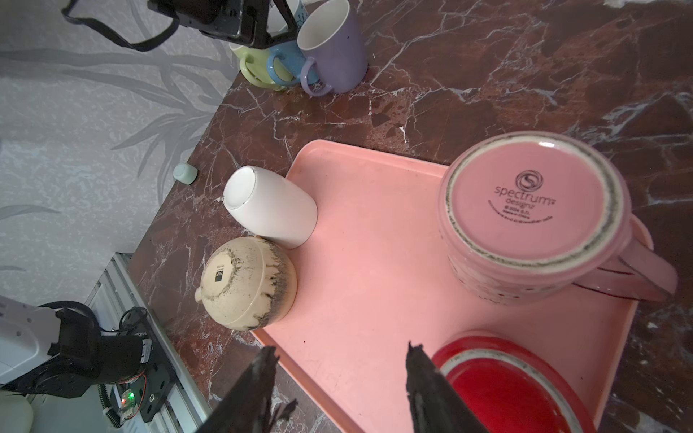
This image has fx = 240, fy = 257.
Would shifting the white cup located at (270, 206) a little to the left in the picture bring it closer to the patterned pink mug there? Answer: no
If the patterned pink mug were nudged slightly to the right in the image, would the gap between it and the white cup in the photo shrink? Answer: no
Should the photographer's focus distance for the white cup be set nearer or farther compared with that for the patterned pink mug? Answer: farther
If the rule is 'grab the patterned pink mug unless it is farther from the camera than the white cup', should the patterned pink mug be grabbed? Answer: yes
